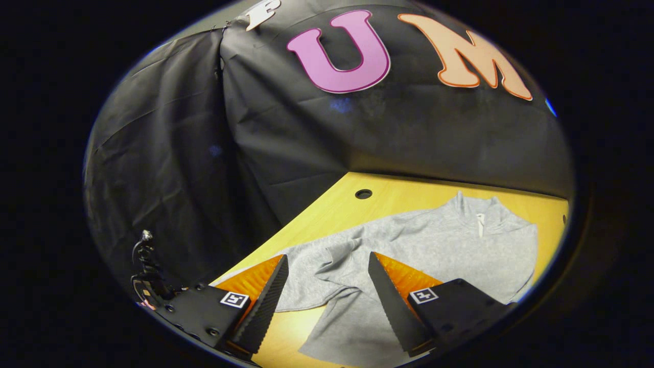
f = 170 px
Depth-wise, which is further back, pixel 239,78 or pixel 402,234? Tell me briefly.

Farther: pixel 239,78

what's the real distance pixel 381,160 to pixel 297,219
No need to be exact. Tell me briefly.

It's about 0.34 m.

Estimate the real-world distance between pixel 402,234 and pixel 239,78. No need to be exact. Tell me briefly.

Close to 0.85 m.

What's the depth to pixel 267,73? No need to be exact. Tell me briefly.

Roughly 0.44 m from the viewpoint.

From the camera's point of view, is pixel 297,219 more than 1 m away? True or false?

False

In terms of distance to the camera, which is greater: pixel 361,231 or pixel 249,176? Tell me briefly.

Pixel 249,176 is more distant.

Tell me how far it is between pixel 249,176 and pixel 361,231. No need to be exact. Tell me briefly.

I'd say 0.60 m.

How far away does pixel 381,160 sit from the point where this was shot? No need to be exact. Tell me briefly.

Roughly 0.50 m.

